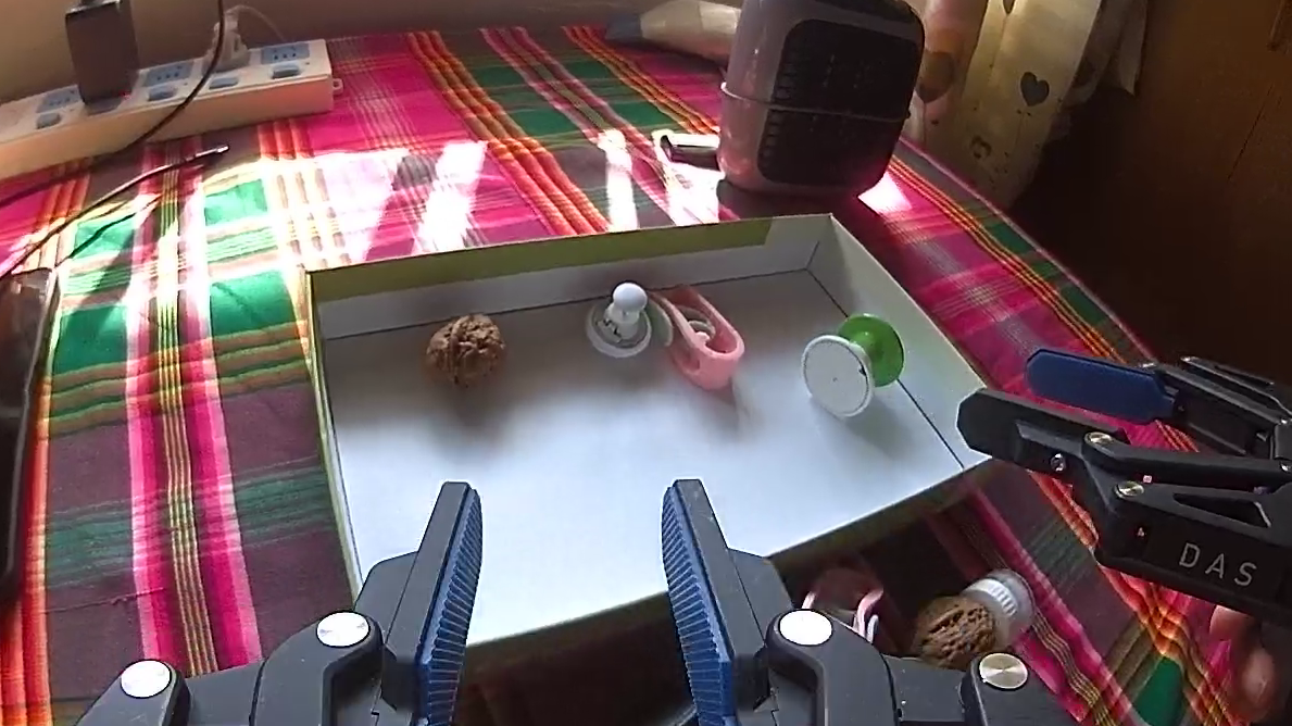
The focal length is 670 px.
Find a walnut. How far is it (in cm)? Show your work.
Location: (464, 348)
Endpoints: (434, 374), (497, 327)
Span in the image = sqrt((497 - 434)^2 + (374 - 327)^2) = 79 px
Real span: about 2.8 cm
Distance from the camera = focal length * real span / span in the image = 670 * 2.8 / 79 = 23.7 cm
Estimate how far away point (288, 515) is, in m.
0.198
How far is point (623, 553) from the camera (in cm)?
20.6
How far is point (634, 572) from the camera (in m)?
0.201
